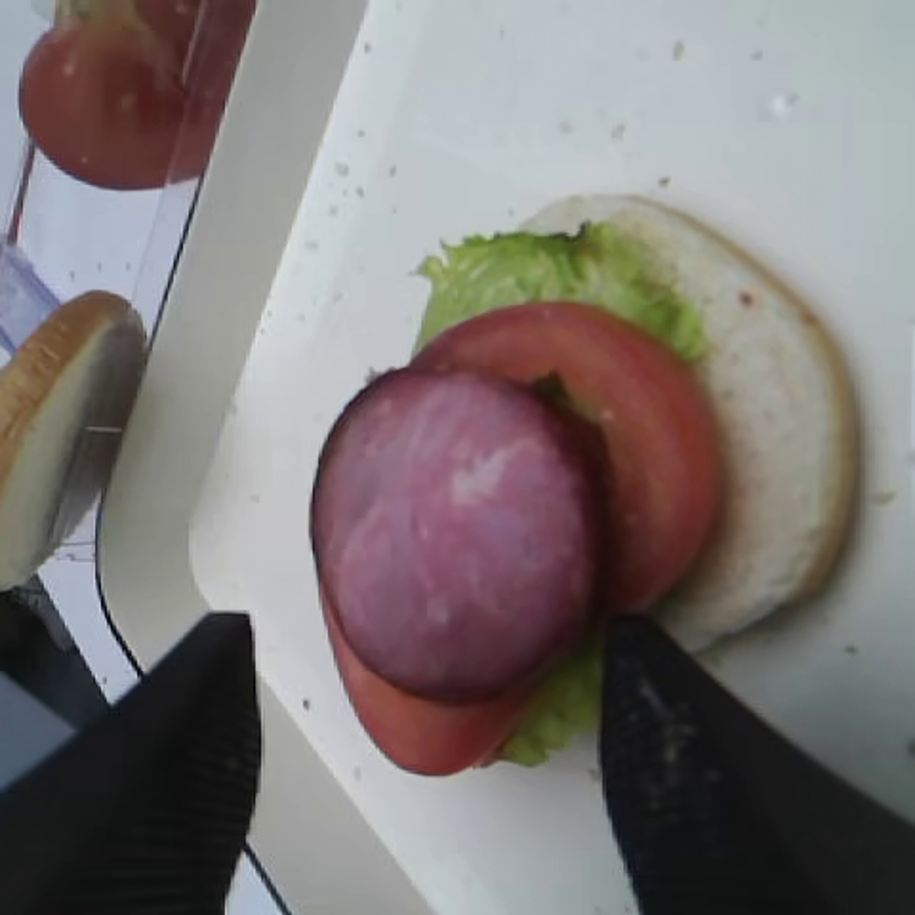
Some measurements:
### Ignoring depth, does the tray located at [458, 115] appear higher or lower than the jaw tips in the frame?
higher

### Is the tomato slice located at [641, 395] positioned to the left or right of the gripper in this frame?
right

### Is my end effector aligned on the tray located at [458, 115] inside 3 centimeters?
no

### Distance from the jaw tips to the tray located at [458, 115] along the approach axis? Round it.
5 inches

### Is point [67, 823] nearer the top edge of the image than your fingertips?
no

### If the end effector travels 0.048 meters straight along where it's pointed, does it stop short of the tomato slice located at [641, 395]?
no

